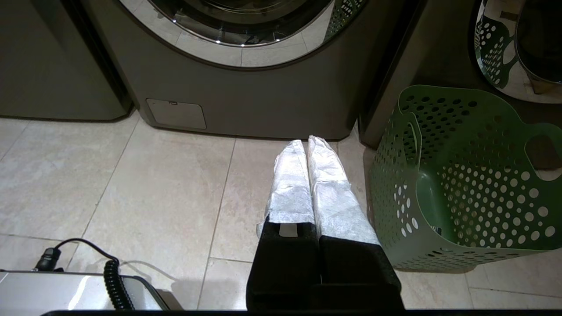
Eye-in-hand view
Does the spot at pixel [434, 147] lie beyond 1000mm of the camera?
no
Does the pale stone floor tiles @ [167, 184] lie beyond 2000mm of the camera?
no
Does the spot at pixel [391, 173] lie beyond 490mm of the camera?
yes
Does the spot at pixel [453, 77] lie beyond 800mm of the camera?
no
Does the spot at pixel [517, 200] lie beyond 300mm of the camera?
yes
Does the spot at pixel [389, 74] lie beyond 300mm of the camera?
yes
